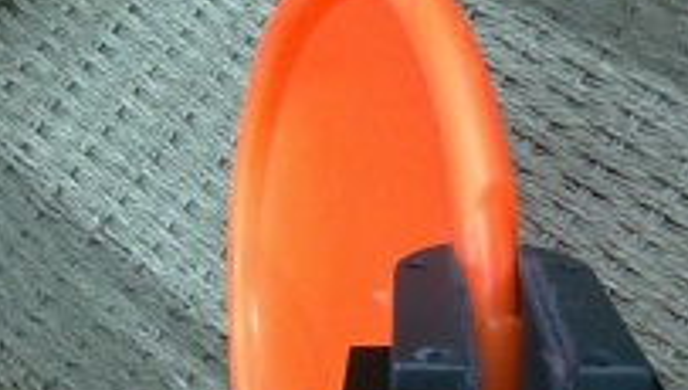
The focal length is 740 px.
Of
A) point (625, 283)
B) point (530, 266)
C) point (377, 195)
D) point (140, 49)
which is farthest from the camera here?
point (140, 49)

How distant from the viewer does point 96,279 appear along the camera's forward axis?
296 millimetres

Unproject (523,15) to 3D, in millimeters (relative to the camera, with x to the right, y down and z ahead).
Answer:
(68, -68, 278)

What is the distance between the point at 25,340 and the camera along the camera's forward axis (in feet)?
0.967

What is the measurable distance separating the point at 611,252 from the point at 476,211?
0.544 feet

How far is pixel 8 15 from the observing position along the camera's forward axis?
0.352 meters

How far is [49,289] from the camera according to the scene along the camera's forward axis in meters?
0.300

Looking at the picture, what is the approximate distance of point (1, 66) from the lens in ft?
1.131

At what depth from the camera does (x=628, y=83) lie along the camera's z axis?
258mm

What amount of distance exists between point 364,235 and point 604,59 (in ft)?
0.422

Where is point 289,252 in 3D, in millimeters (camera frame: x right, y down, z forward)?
(-15, 17, 214)

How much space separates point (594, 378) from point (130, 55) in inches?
11.51

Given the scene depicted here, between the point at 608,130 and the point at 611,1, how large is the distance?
0.050m

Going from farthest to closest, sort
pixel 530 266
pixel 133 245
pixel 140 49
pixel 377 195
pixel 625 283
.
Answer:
pixel 140 49
pixel 133 245
pixel 625 283
pixel 377 195
pixel 530 266

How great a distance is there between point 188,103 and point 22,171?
0.254 feet

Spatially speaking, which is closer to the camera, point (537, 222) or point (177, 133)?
point (537, 222)

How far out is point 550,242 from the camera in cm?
24.9

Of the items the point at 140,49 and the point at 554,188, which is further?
the point at 140,49

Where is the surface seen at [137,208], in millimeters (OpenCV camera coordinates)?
(-81, 6, 302)

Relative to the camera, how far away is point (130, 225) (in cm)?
30.0

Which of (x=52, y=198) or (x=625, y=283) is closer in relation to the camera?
(x=625, y=283)

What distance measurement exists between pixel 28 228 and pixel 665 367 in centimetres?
25.0

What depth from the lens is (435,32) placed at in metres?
0.111
